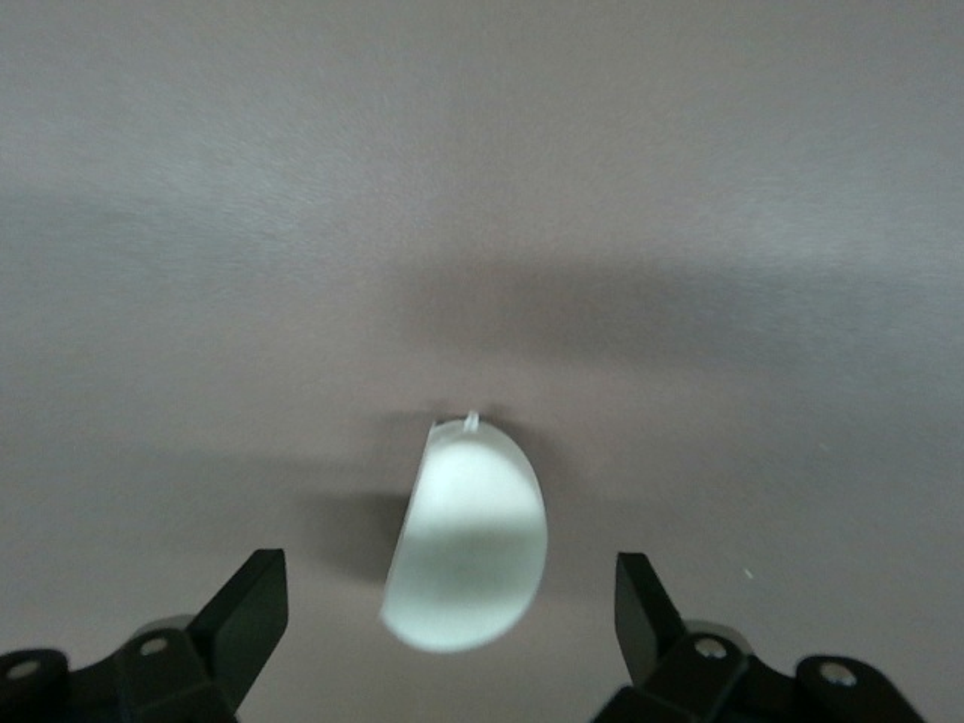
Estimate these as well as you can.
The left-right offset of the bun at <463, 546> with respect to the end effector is 4 mm right.
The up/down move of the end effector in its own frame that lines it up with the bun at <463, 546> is 12 mm up.
